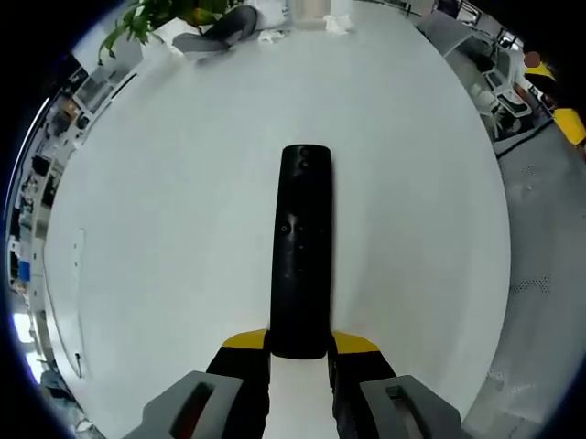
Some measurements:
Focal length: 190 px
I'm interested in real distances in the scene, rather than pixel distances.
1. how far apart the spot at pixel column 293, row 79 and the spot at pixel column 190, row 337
Roughly 28.4cm.
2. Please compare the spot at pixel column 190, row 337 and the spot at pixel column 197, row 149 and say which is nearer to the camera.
The spot at pixel column 190, row 337.
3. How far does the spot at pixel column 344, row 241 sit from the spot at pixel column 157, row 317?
Roughly 17.8cm.
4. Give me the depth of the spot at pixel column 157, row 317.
Roughly 12.8cm.
